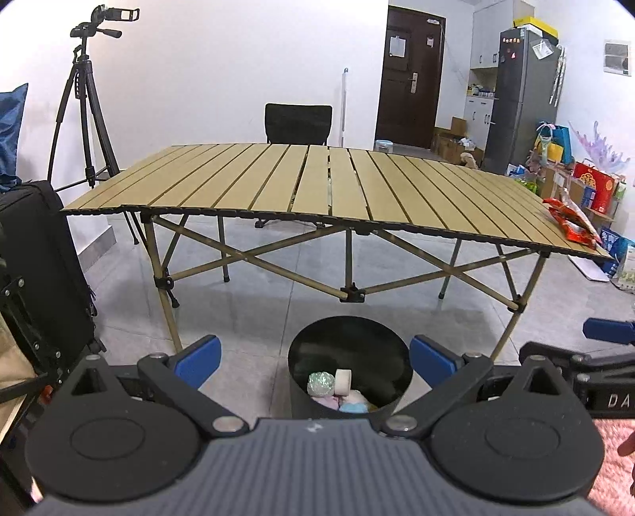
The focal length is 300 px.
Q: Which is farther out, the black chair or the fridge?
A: the fridge
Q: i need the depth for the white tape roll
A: 24.0 inches
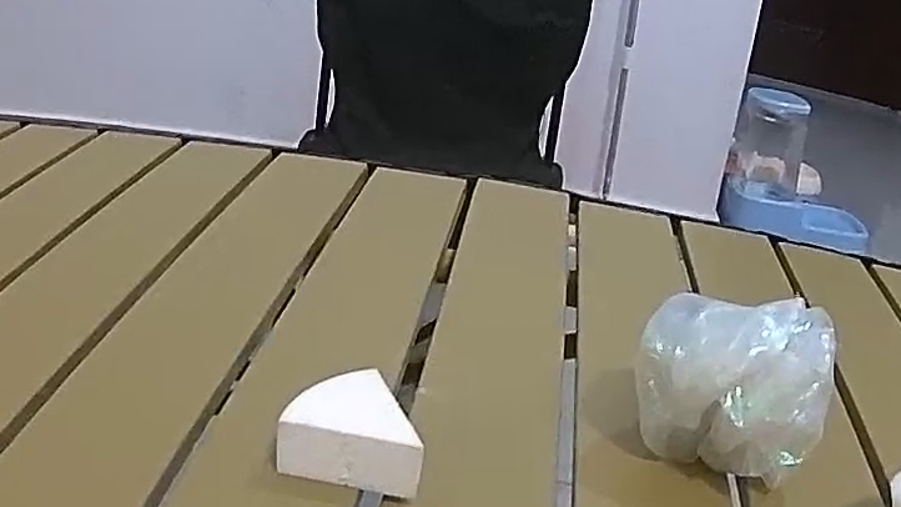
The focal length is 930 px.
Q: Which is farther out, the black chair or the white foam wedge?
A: the black chair
